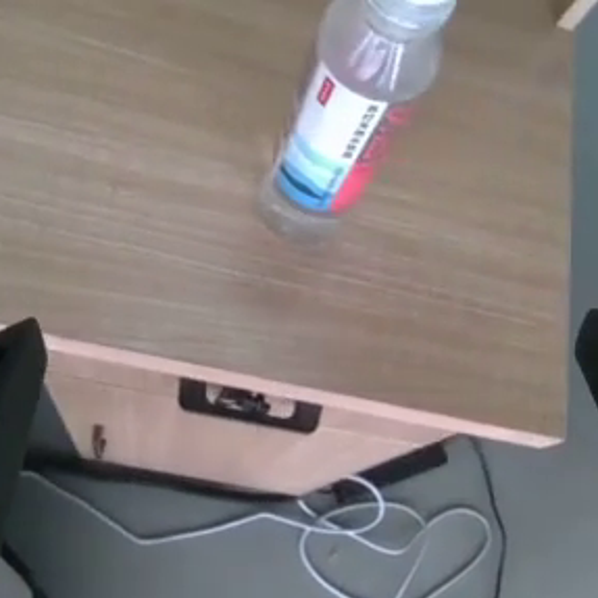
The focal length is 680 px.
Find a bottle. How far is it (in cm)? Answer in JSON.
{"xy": [378, 38], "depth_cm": 29.3}
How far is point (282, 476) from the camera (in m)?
0.903
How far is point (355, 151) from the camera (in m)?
0.346
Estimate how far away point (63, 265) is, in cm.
41.7
